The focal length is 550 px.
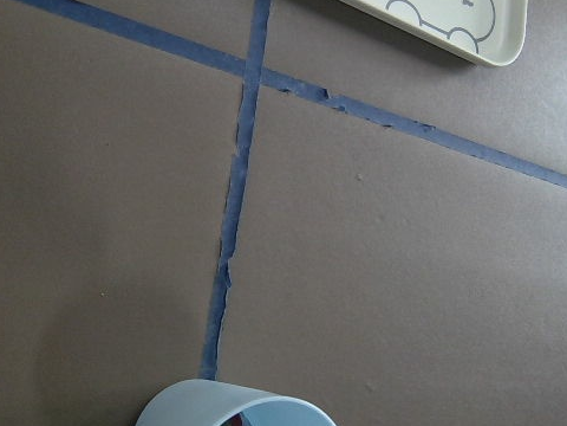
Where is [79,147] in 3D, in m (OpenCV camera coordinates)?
(-0.092, -0.030, 0.248)

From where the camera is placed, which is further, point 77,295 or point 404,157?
point 404,157

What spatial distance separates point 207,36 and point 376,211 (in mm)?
141

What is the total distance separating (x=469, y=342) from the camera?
37.2 cm

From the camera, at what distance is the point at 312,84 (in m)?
0.316

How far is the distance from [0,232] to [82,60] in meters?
0.085

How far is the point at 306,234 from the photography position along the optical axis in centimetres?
30.8

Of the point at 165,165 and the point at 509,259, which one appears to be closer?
the point at 165,165

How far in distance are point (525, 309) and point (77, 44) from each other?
0.344 meters

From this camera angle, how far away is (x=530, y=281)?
1.341 ft

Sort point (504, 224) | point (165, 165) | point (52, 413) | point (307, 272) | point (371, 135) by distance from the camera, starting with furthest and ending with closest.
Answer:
point (504, 224) > point (371, 135) > point (307, 272) > point (165, 165) > point (52, 413)

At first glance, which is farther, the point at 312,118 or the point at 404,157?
the point at 404,157

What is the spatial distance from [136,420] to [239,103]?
0.166m

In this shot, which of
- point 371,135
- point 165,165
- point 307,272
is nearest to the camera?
point 165,165

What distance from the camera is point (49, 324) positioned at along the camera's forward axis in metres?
0.236

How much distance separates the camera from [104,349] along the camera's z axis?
248 mm

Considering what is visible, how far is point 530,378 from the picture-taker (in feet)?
1.322

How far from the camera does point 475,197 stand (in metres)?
0.383

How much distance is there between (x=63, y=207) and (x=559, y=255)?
1.193 ft

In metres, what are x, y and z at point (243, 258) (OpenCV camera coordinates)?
(-0.021, 0.024, 0.287)

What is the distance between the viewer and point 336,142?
0.323 metres

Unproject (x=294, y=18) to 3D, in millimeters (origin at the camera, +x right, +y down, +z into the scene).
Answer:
(6, -110, 313)

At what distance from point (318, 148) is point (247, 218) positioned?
2.42 inches
